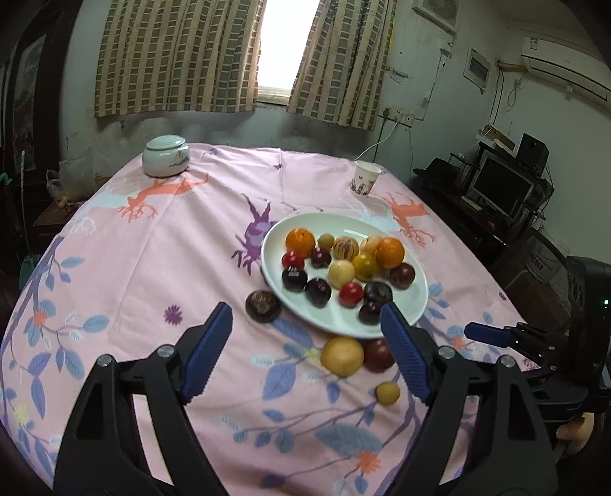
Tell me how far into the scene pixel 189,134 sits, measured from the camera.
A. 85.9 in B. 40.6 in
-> B
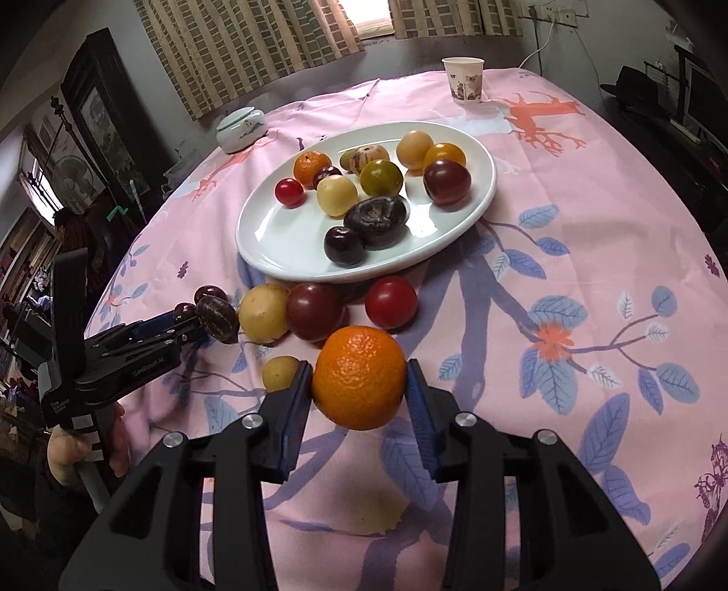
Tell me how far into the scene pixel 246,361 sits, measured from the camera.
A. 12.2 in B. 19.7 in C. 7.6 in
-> C
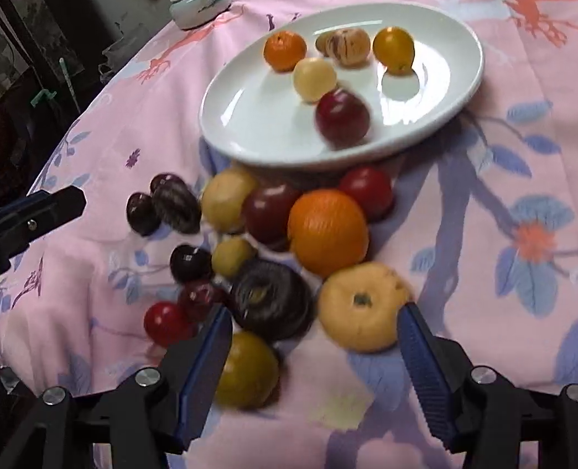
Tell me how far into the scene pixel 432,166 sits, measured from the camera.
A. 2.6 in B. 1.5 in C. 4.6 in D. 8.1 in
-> D
